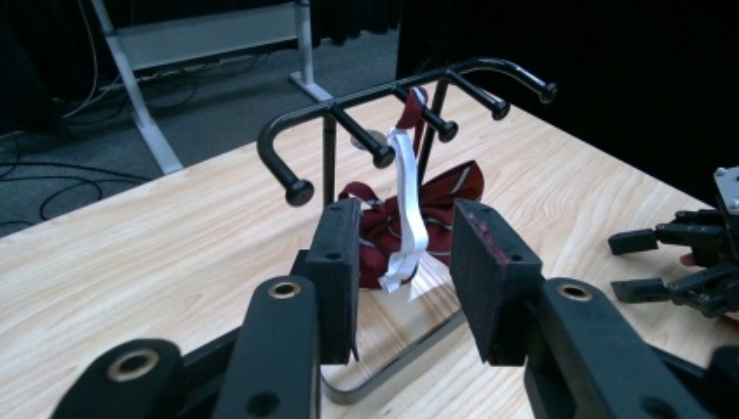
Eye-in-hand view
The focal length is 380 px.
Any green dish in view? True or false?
false
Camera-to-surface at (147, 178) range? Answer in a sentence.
Seen from the camera, the surface at (147, 178) lies at a depth of 1320 millimeters.
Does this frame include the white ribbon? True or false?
true
